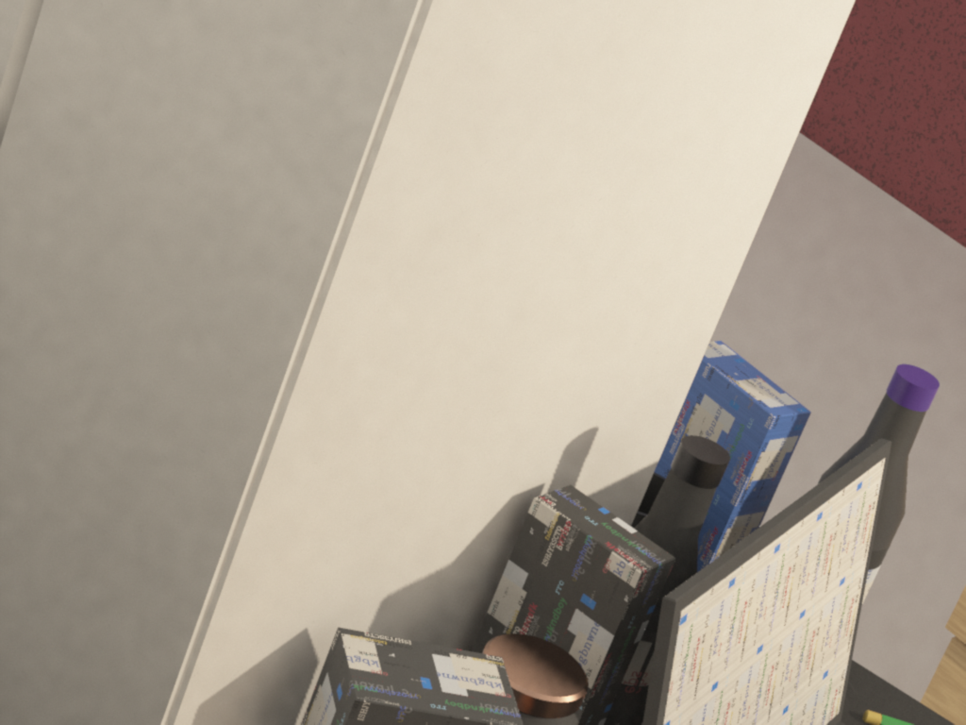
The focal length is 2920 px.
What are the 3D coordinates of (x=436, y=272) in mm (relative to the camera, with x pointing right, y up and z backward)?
(-23, 44, -1433)

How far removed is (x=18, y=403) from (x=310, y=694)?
0.779ft

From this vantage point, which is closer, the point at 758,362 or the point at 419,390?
the point at 419,390

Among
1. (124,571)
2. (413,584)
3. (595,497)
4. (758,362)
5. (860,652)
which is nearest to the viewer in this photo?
(124,571)

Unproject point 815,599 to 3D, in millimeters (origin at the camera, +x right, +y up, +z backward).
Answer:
(204, -145, -1792)

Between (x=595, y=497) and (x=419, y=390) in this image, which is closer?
(x=419, y=390)

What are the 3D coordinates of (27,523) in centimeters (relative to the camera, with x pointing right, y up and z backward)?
(-23.1, -8.2, -148.4)

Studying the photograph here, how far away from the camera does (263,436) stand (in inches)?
54.57

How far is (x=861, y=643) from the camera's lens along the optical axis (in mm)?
3509

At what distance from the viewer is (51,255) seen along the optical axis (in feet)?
4.719

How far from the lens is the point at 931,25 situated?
4.807m

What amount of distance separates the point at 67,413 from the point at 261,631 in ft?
0.492

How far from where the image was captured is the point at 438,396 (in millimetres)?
1509

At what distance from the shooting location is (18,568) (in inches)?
58.81

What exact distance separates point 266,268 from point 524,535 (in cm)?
35.5

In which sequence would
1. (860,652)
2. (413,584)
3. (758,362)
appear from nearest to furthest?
1. (413,584)
2. (860,652)
3. (758,362)

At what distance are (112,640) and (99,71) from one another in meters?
0.287

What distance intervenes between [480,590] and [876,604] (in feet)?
6.505

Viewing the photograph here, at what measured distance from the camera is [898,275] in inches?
180.89

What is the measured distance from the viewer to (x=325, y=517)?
1478mm

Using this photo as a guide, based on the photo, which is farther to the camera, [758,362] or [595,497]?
[758,362]

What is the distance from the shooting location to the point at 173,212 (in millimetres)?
1389

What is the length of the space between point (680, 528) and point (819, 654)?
0.193 metres
